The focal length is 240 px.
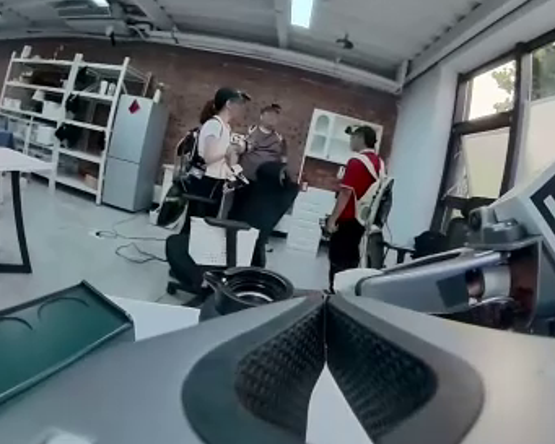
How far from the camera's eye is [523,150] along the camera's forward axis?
1.271 meters

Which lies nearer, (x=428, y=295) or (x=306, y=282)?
(x=428, y=295)

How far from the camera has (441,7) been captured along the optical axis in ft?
4.522

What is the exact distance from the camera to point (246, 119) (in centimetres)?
319.8

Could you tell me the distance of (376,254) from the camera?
193.8 cm

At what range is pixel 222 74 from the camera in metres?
3.071

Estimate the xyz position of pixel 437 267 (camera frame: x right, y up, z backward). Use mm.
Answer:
(104, -34, -143)

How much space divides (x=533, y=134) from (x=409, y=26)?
169.1 cm

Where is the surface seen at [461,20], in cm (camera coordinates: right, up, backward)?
(167.8, 187.6, -141.7)

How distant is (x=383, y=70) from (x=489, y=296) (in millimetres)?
3852

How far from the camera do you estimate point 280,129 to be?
320.7 cm

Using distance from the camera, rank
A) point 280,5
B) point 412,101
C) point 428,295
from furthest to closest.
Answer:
point 412,101
point 280,5
point 428,295

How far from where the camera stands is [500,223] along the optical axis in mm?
140

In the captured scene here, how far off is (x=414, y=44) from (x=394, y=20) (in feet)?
1.679

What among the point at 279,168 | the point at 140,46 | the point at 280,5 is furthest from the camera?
the point at 140,46

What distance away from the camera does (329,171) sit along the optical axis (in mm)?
3238

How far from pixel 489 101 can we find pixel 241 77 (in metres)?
3.074

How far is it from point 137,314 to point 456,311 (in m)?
0.552

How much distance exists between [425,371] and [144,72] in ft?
13.918

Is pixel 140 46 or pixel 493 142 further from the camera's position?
pixel 140 46

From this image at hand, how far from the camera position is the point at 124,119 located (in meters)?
2.743

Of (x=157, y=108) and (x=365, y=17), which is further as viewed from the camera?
(x=157, y=108)

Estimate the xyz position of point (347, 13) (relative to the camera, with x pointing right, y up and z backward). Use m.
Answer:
(0.666, 2.193, -1.958)
